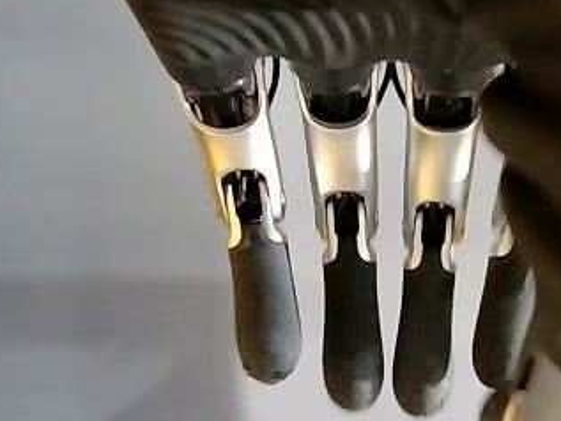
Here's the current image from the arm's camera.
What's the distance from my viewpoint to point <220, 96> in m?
Maybe 0.109 m.
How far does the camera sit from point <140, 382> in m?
It's roughly 0.655 m from the lens.
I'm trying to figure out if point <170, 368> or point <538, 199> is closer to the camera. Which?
Point <538, 199> is the nearer one.
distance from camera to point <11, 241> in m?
0.662 m.
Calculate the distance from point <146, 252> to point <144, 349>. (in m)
Close to 0.117 m.
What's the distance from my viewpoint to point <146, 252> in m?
Approximately 0.688 m.
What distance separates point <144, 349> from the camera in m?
0.664 m or so.
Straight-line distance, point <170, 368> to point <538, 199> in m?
approx 0.660 m
